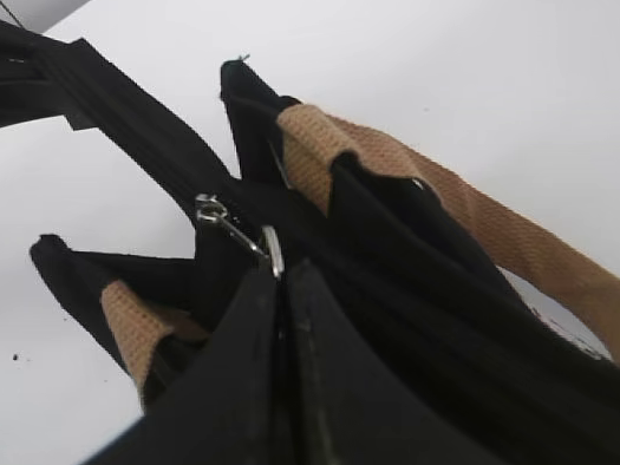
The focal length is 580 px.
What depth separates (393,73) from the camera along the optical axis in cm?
43.8

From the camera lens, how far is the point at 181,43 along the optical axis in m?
0.55

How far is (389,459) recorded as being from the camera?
0.204 ft

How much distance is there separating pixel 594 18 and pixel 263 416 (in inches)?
16.48

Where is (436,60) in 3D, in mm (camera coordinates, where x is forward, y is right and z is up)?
(430, 94, 128)

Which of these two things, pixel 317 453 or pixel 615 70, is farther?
pixel 615 70

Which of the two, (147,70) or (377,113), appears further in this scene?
(147,70)

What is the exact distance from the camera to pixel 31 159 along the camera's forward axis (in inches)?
21.13

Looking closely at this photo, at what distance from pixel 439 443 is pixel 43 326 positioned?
1.395 feet

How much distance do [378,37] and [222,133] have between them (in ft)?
0.49

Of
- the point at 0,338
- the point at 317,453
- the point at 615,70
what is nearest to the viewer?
the point at 317,453

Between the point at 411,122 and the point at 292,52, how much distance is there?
0.14m

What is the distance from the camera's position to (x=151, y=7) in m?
0.60

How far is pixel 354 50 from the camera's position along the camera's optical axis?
46.6cm

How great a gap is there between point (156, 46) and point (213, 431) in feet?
1.82

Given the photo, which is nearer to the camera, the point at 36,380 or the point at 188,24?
the point at 36,380

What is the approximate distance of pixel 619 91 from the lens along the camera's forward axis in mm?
361

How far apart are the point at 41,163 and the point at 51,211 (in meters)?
0.07

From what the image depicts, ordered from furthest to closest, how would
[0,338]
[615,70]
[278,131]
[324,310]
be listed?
[0,338] > [615,70] > [278,131] > [324,310]

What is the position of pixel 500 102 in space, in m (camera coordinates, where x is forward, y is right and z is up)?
(0.390, 0.127, 0.088)

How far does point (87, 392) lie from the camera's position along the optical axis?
0.39 metres

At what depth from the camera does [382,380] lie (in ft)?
0.26

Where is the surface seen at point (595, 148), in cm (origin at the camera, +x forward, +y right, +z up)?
(34.9, 16.9, 5.0)
